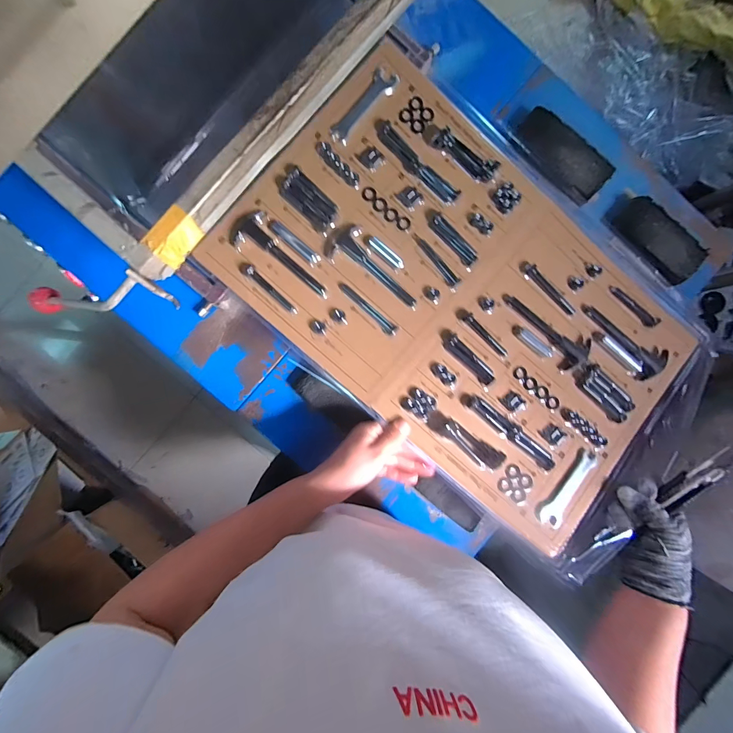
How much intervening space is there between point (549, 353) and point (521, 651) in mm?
342

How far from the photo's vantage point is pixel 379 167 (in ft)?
1.48

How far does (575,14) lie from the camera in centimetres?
167.3

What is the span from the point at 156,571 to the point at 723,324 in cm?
180.3

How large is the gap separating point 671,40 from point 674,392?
6.841ft

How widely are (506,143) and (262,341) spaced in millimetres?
448

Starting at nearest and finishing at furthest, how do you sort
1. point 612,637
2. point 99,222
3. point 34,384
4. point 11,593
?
point 99,222, point 612,637, point 11,593, point 34,384

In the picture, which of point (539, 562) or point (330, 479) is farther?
point (539, 562)

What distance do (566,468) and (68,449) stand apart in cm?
169.0

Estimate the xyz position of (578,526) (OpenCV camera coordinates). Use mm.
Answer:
(285, 215, 449)

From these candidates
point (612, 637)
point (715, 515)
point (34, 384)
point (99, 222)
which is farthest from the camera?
point (34, 384)

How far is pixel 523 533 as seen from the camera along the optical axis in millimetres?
441

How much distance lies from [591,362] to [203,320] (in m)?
0.55

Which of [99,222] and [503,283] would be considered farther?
[503,283]

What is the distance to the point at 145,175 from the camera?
0.44 m

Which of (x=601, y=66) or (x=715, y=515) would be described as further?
(x=601, y=66)

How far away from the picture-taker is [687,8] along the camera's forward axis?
156.9 centimetres

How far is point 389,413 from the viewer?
0.43m

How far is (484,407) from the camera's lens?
44.5 cm

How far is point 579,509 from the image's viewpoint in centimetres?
45.2

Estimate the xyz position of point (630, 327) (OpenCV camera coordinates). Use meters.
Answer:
(0.384, -0.056, 0.486)

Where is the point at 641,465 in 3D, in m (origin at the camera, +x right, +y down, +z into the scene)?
(0.379, 0.136, 0.459)

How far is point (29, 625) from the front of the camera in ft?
3.84
